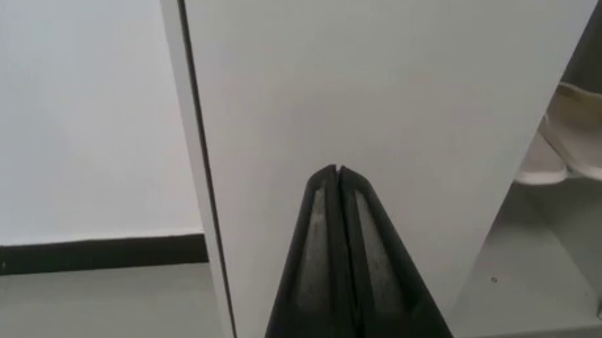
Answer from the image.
Question: What's the depth to the white slippers at (588, 142)?
A. 31 cm
B. 46 cm
C. 68 cm
D. 21 cm
Answer: B.

Question: How far is pixel (526, 236) away from the wall at (16, 89)?
A. 16 cm
B. 73 cm
C. 34 cm
D. 157 cm
Answer: B.

Question: What is the distance between the camera and the wall at (16, 89)?
A. 95 cm
B. 53 cm
Answer: B.

